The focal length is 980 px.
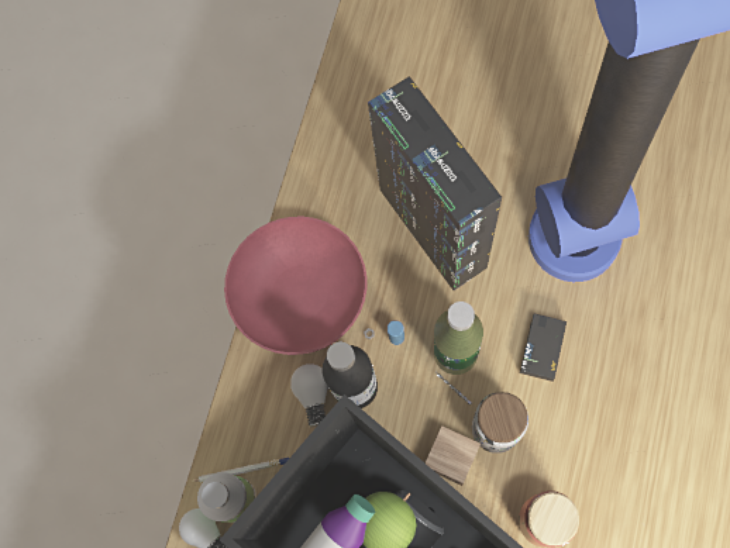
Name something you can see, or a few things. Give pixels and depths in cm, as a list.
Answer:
- bowl (295, 285): 135.5 cm
- bottle (330, 547): 106.1 cm
- block (453, 455): 123.2 cm
- jar (548, 520): 115.2 cm

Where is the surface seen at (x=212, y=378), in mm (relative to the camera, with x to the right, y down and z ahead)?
(-326, 222, 2137)

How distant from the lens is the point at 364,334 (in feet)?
4.378

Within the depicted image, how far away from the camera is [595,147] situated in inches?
39.02

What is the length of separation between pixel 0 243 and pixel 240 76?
65.6 cm

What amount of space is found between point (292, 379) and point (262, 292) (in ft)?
0.454

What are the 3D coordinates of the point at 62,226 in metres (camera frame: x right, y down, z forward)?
(-0.678, -0.109, 2.250)

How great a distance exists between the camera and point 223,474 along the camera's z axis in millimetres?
1210

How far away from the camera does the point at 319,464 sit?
1.220m

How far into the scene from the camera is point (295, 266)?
1.361 m

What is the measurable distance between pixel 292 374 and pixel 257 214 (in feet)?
3.123

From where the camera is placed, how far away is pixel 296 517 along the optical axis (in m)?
1.275

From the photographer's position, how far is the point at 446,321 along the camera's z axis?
45.39 inches

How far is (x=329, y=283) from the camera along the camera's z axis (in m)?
1.352
